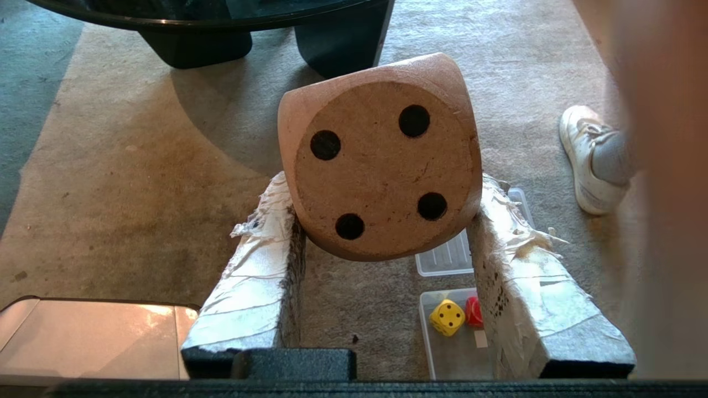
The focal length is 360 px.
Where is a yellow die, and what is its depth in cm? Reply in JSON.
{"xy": [447, 317], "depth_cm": 67.4}
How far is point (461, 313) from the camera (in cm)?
67.8
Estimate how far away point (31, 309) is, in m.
0.466
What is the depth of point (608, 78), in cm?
100.1
